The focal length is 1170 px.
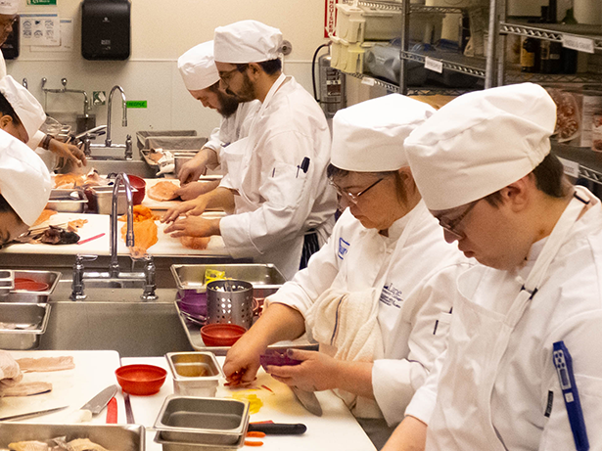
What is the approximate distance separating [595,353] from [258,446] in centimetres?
91

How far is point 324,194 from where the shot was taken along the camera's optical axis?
471 cm

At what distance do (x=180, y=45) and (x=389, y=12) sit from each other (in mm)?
2130

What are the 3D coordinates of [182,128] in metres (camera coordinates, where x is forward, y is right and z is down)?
(8.52, -0.87, -0.71)

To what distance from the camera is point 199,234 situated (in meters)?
4.58

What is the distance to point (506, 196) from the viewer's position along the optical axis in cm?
189

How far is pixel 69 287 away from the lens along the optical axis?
3.86 metres

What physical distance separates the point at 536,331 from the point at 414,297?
2.60ft

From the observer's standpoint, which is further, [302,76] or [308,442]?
[302,76]

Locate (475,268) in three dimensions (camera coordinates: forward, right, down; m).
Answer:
(2.21, 0.31, 0.08)

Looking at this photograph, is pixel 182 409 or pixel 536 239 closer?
pixel 536 239

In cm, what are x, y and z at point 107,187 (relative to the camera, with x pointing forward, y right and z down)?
(560, -94, -19)

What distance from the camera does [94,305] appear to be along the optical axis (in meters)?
3.58

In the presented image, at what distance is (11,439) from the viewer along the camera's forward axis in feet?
7.89

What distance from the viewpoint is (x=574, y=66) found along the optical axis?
4.72 m

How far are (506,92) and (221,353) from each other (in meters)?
1.41

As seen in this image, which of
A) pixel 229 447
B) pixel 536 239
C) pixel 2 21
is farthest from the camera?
pixel 2 21

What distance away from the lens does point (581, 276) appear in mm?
1849

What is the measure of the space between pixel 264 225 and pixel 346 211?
1.33m

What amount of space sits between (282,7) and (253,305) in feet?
17.4

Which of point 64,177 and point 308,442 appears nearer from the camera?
point 308,442

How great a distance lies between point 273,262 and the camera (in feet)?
15.6

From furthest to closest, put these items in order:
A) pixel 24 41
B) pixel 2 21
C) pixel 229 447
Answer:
1. pixel 24 41
2. pixel 2 21
3. pixel 229 447
